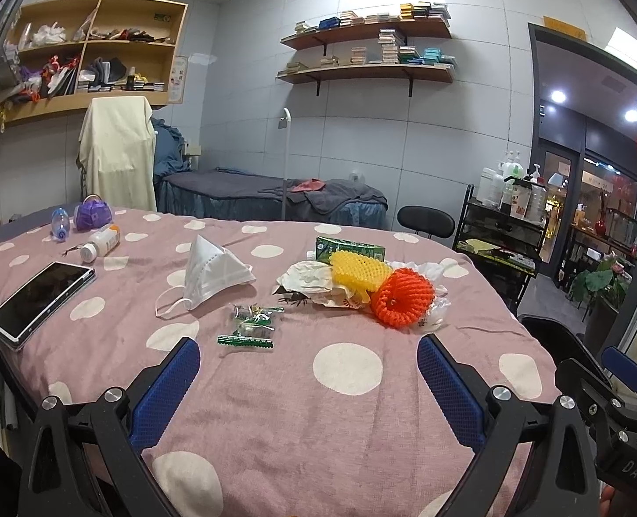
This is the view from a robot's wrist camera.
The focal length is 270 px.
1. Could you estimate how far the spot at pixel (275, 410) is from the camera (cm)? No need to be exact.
The spot at pixel (275, 410) sits about 19 cm away.
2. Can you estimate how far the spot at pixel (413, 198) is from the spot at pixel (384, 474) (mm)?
Approximately 1499 mm.
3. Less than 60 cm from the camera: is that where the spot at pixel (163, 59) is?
No.
